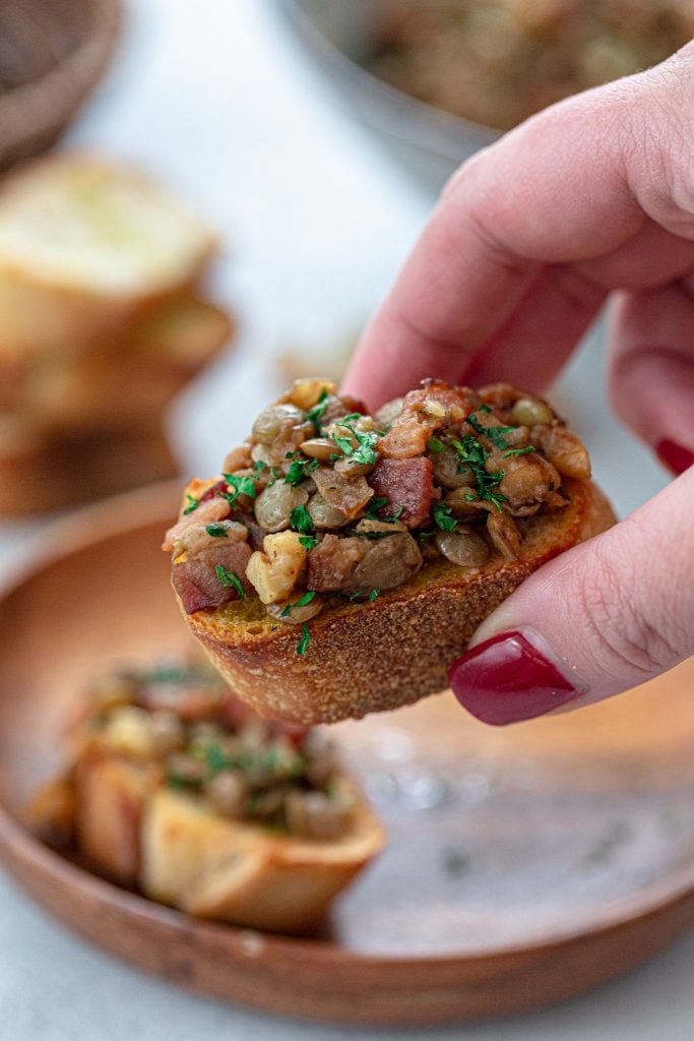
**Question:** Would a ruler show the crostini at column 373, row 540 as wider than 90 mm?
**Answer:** no

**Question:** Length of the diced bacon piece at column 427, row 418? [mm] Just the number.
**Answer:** 15

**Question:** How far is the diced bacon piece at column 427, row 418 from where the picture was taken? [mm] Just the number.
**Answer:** 282

